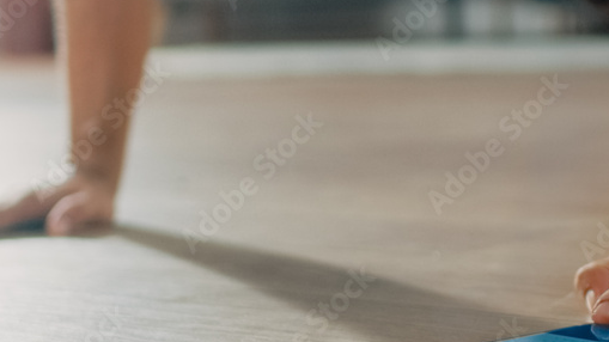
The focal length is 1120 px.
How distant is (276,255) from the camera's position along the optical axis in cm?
96

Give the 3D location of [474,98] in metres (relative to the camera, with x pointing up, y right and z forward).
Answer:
(0.17, 0.40, 2.63)

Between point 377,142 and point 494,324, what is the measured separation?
1137 mm

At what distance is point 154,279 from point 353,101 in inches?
72.9

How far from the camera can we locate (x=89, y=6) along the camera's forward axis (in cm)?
113

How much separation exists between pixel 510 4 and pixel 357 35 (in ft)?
2.09

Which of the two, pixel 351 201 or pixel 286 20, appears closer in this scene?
pixel 351 201

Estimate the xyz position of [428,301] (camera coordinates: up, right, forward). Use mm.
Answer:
(-89, 85, 762)

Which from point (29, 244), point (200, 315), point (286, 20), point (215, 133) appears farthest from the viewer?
point (286, 20)

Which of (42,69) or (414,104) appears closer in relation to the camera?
(414,104)

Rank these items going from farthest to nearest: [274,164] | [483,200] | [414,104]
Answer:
1. [414,104]
2. [274,164]
3. [483,200]

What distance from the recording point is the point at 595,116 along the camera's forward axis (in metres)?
2.15

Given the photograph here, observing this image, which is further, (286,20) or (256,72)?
(286,20)

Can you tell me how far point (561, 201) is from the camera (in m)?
1.20

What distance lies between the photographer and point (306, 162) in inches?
62.8

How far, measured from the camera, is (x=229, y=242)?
3.35 ft

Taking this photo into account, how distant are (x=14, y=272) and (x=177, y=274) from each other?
129 mm

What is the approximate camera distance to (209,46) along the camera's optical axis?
15.5 feet

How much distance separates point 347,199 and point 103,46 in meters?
0.32

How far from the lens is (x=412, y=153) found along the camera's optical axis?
1.67m

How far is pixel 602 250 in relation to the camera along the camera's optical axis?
0.93 m

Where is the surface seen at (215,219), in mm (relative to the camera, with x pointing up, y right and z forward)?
(-49, -90, 1152)

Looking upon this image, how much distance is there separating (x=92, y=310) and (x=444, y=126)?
137 centimetres
